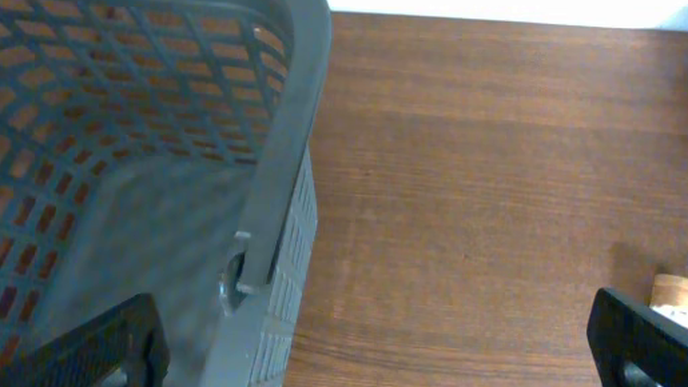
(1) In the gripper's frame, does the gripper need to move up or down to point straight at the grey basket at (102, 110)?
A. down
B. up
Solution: A
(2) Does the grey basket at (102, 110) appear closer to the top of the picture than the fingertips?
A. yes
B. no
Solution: A
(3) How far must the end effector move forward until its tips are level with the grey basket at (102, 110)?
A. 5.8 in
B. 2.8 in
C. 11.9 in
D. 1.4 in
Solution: C
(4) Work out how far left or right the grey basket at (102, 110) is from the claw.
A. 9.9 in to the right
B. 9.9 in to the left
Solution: B
